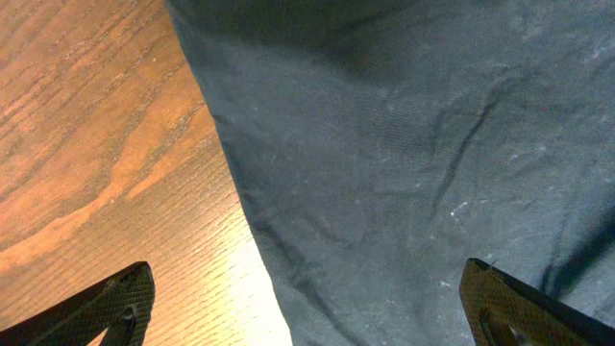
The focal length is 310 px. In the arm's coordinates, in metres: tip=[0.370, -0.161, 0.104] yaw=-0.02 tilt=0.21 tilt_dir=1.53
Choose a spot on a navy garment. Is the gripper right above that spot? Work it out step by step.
Navy garment: at (413, 114)
Going straight down, the gripper lands at: (304, 189)
Gap right in the image ≈ 0.059 m
Gap up in the image ≈ 0.048 m
Image right, in the arm's axes = (cos(yaw), sin(yaw)) = (cos(-0.02), sin(-0.02)) = (1.000, -0.020)
Image up, in the arm's axes = (-sin(yaw), cos(yaw)) = (0.020, 1.000)
Move = gap right × image right + gap up × image up = 0.059 × (1.000, -0.020) + 0.048 × (0.020, 1.000) = (0.060, 0.047) m
Target = tip + move = (0.370, -0.161) + (0.060, 0.047) = (0.430, -0.114) m
Length of the move = √(0.060² + 0.047²) = 0.076 m
Lined up (within 0.02 m)? 0.076 ≥ 0.02, so no
